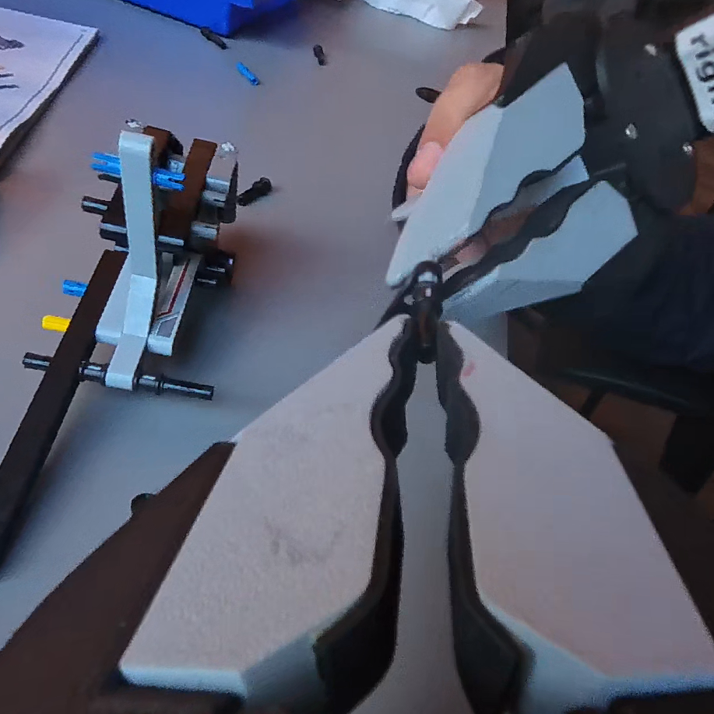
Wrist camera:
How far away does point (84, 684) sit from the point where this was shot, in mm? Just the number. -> 66
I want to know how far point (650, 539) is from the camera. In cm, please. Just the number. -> 7.4
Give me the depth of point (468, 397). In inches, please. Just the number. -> 4.1
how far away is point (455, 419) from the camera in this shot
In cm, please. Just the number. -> 10.6
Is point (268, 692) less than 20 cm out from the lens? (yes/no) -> yes
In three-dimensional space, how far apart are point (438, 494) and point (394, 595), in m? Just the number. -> 0.147
